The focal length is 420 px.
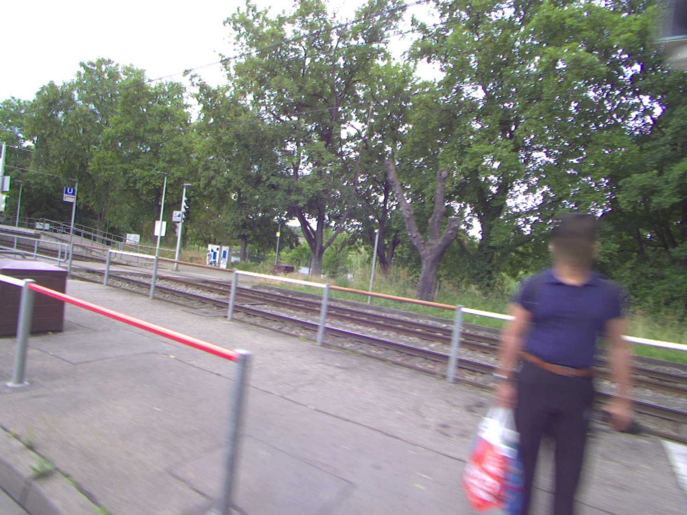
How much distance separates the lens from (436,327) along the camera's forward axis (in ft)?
38.3

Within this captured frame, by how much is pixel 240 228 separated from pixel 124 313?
21627 millimetres

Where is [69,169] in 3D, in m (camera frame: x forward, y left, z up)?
(35.49, 23.03, 7.10)

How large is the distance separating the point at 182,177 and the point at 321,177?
36.8 ft

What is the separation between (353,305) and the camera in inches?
561

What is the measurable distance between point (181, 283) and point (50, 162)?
1010 inches

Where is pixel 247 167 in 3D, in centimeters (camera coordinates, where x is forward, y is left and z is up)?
(2215, 501, 453)

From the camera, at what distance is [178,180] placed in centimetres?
2748

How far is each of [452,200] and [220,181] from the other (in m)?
13.9

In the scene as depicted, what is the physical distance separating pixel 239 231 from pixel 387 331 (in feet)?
58.9

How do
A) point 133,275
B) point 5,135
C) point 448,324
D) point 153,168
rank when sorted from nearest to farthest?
point 448,324 < point 133,275 < point 153,168 < point 5,135

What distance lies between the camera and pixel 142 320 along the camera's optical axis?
22.6ft

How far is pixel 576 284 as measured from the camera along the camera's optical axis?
87.9 inches

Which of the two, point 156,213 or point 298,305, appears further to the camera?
point 156,213

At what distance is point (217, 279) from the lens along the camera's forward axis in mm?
18844

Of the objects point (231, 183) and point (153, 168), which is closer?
point (231, 183)

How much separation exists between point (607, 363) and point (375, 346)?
21.3ft

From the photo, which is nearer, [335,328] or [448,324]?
[335,328]

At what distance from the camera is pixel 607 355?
2.21 meters

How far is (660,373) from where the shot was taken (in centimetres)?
885

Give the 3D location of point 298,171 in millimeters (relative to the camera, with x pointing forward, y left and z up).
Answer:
(20569, 2180, 4008)

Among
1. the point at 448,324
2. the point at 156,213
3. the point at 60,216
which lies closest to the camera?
the point at 448,324

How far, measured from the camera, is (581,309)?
2175 mm
